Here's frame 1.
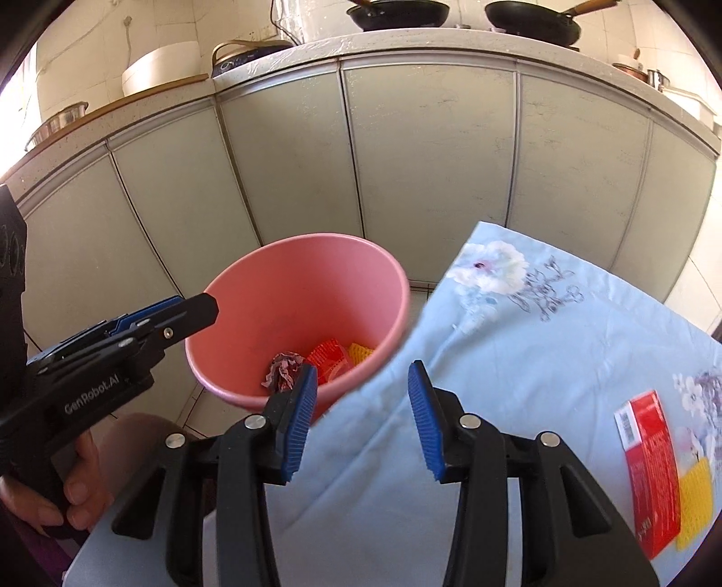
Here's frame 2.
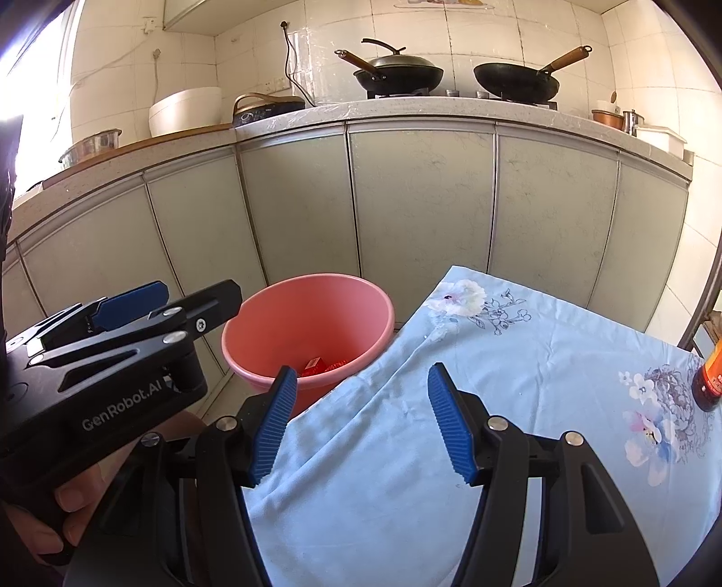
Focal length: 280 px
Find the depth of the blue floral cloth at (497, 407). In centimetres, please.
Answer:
22.0 cm
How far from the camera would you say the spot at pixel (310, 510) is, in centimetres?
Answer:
15.8 cm
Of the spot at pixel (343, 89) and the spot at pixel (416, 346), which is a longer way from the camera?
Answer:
the spot at pixel (343, 89)
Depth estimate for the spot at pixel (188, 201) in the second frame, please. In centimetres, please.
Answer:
60.7 cm
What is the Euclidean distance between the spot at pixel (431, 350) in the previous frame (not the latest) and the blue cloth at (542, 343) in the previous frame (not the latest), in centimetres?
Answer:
9.7 cm
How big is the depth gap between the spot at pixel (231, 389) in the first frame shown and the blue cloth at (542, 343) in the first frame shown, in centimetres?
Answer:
6.1 cm
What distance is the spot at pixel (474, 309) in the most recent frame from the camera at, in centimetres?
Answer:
32.7 cm
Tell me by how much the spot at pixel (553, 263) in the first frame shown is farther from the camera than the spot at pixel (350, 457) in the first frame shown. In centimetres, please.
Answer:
9.1 cm
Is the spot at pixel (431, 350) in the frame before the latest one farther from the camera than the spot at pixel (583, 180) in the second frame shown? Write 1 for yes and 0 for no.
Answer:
0
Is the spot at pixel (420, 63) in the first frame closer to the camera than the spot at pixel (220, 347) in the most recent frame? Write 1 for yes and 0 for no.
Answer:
1
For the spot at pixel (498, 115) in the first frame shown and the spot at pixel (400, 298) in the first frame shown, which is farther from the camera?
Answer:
the spot at pixel (498, 115) in the first frame shown
